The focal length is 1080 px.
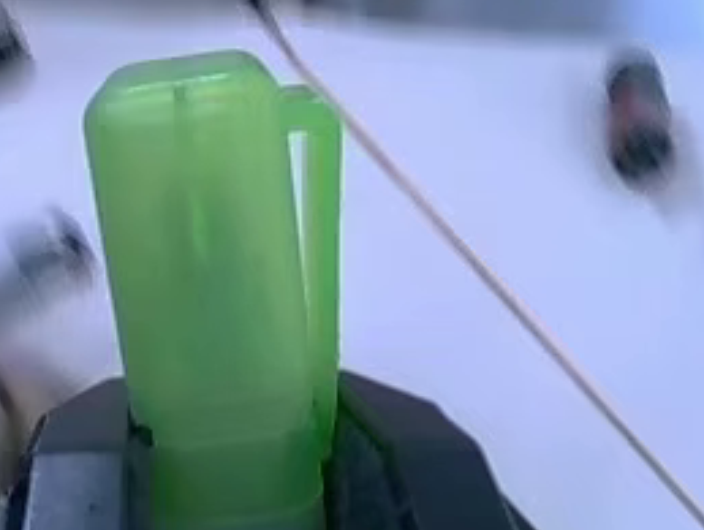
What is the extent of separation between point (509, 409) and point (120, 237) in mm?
349

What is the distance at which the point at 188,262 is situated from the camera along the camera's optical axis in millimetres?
82

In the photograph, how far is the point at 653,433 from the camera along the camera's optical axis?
1.388ft

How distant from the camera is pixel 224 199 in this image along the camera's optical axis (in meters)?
0.082

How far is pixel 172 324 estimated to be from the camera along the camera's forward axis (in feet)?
0.274

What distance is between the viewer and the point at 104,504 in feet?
0.237

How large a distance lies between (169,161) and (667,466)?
0.359 metres

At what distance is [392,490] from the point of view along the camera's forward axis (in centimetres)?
7.5

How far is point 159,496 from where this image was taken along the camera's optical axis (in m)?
0.085

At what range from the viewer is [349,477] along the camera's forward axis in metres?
0.084

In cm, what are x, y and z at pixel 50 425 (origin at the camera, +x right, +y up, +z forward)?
(-2.4, -1.3, 8.4)

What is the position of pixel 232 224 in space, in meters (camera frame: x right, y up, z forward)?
(-0.009, 0.003, 0.082)

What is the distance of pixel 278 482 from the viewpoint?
0.086 metres

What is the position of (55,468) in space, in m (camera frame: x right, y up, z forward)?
(-0.022, -0.015, 0.076)
